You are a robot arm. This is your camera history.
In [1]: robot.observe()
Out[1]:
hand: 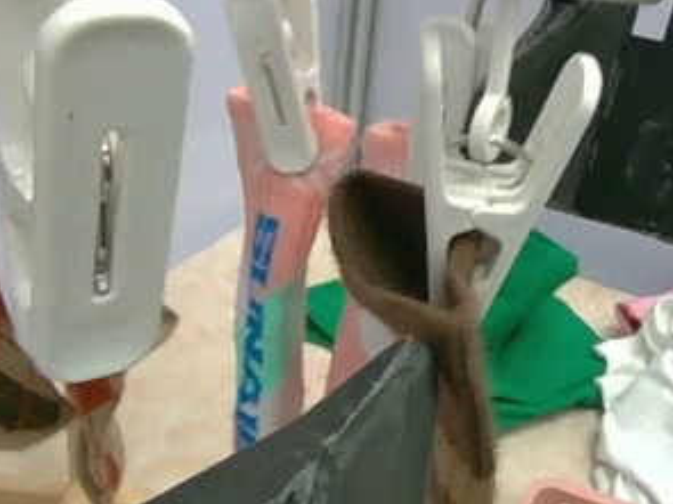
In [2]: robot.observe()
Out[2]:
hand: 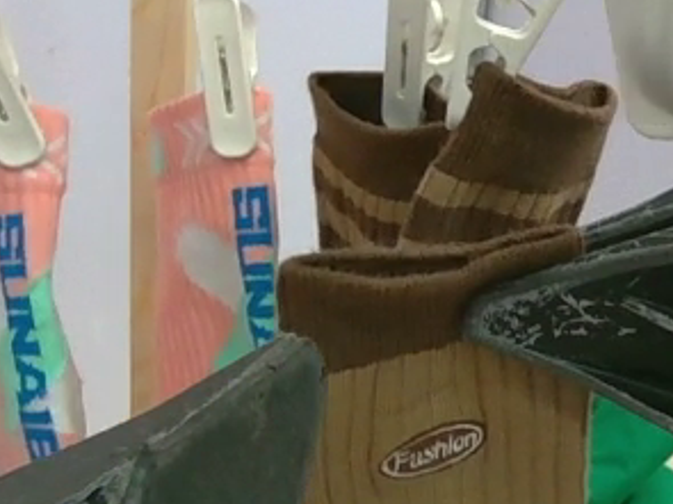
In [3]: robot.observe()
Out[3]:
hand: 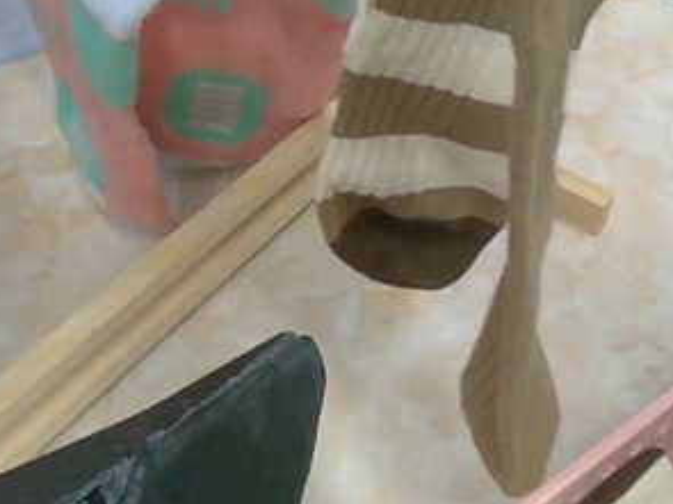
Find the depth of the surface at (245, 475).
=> 0.126 m
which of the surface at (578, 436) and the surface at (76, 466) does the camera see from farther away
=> the surface at (578, 436)
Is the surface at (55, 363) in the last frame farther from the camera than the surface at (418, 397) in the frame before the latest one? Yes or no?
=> yes
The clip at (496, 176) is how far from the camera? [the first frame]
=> 0.173 m
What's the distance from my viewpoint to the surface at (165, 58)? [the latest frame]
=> 0.490 m
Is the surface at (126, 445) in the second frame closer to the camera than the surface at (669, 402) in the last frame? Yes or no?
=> yes
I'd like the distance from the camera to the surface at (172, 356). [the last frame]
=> 0.476 m
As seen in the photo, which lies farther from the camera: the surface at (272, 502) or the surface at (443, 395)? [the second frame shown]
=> the surface at (443, 395)
